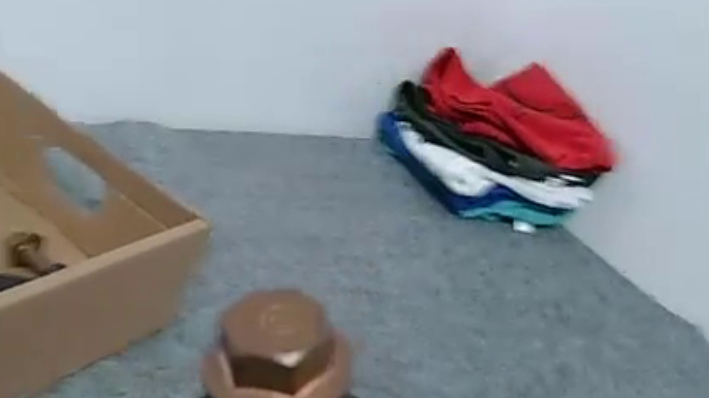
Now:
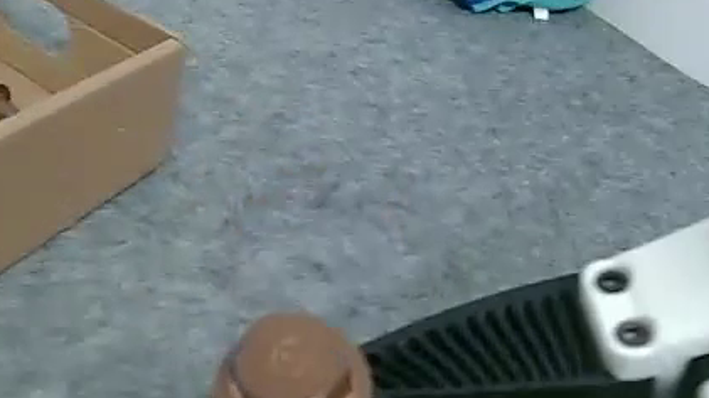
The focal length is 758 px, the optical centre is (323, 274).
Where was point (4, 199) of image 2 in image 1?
[29, 343]
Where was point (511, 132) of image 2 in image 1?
[489, 332]
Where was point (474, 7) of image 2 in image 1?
[461, 213]
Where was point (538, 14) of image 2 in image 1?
[518, 226]
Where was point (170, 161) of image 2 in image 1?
[178, 322]
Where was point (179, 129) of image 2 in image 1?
[189, 292]
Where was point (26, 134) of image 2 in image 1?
[63, 287]
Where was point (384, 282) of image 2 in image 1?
out of view
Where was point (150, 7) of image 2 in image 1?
[177, 180]
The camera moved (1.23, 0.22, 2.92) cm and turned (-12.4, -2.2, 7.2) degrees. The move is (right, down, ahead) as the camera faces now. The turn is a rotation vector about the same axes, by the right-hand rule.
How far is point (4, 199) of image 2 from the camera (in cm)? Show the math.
Match in image 1: (29, 343)
Lens distortion: small
Without the rotation = (29, 343) rotated by (12.4, 2.2, -7.2) degrees = (63, 213)
Shift in x = 63 - 4 = 59 px
Pixels from centre = 63 - 323 = -260 px
Depth = (focal length * move right - pixels from centre * move ahead) / shift = (758 * 1.23 - (-260) * 2.92) / 59 = (932.34 - (-759.2)) / 59 = 1691.54 / 59 = 28.7 cm
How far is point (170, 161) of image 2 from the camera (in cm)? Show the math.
Match in image 1: (178, 322)
Lens distortion: small
Without the rotation = (178, 322) rotated by (12.4, 2.2, -7.2) degrees = (204, 174)
Shift in x = 204 - 170 = 34 px
Pixels from centre = 204 - 323 = -119 px
Depth = (focal length * move right - pixels from centre * move ahead) / shift = (758 * 1.23 - (-119) * 2.92) / 34 = (932.34 - (-347.48)) / 34 = 1279.82 / 34 = 37.6 cm
